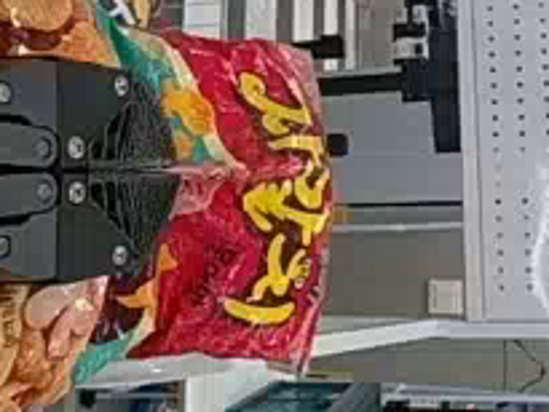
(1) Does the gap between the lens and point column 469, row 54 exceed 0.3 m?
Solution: Yes.
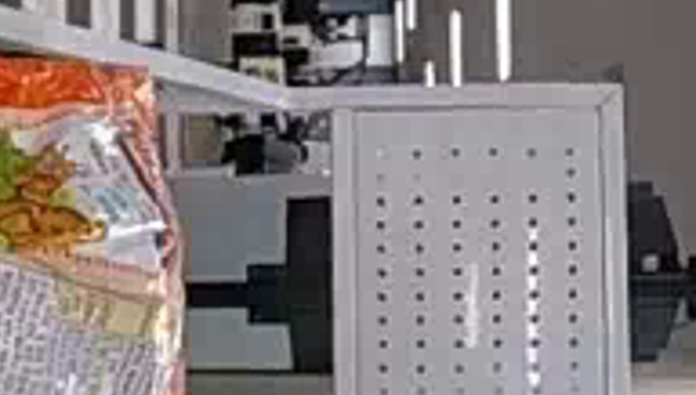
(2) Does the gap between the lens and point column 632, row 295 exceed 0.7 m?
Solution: Yes.
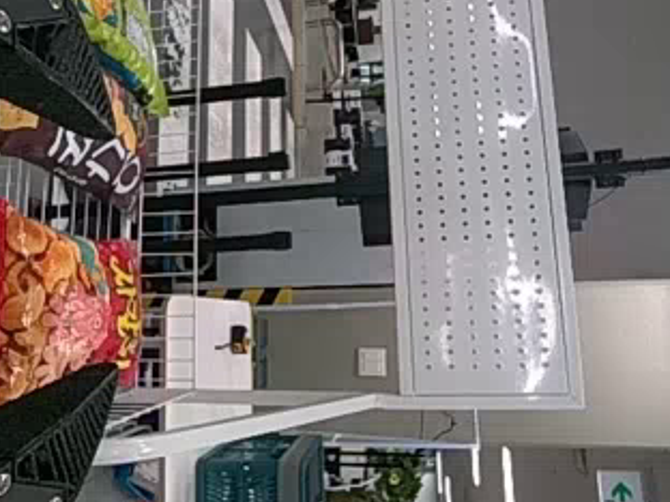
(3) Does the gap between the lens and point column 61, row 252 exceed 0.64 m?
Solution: No.
